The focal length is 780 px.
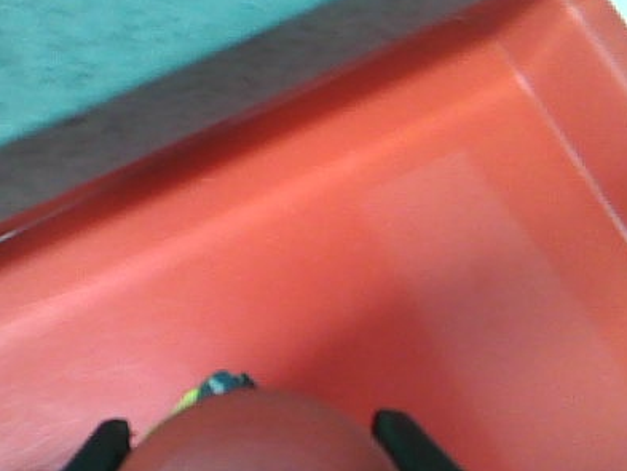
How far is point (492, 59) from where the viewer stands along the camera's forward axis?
284 millimetres

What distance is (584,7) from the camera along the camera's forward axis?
261 millimetres

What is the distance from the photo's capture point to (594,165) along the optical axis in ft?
0.894

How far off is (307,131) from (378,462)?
191mm

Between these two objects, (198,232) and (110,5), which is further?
(198,232)

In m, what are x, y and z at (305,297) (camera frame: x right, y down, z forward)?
(-0.003, 0.020, 0.251)

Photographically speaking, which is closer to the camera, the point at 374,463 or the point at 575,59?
the point at 374,463

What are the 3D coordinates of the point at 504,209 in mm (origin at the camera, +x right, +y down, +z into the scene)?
(63, -8, 268)

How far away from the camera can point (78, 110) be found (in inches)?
6.47

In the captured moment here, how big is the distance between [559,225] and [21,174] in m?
0.174

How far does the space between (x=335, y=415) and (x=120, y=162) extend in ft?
0.417

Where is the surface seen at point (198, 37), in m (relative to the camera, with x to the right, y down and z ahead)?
(-0.025, -0.043, 0.172)

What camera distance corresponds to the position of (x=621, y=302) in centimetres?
26.2

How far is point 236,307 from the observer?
0.247 metres

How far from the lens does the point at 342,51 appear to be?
0.687 feet

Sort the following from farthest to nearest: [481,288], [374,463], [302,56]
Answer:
[481,288], [302,56], [374,463]

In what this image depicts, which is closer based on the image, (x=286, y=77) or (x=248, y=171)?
(x=286, y=77)

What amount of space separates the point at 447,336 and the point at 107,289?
0.356ft

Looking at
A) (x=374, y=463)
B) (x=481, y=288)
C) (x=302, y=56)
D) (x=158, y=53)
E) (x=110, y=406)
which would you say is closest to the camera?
(x=374, y=463)

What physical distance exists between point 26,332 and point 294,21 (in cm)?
12.8

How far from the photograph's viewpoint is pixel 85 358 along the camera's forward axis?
237 millimetres

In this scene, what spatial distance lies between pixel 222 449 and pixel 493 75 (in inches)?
8.92

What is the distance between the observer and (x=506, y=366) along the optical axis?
25.1cm
